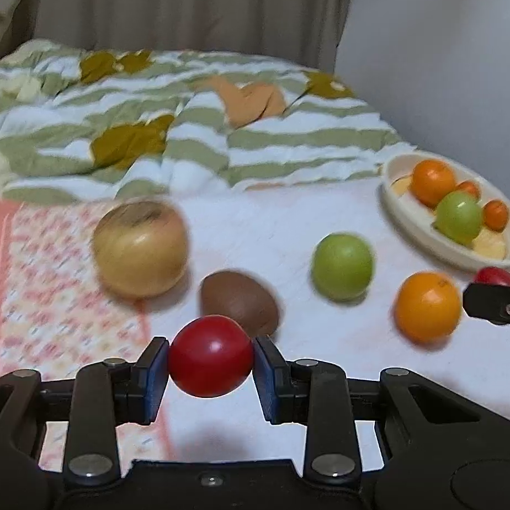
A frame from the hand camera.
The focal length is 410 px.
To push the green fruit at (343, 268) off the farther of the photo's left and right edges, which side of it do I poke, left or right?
right
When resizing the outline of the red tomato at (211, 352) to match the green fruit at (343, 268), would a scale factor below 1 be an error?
yes
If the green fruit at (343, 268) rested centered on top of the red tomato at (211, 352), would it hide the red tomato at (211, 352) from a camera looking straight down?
yes
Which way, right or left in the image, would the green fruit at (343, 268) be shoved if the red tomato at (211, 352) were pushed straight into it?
right
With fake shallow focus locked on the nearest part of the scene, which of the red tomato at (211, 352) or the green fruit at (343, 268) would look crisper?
the red tomato
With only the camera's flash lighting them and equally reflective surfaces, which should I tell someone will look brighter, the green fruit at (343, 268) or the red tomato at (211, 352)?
the red tomato
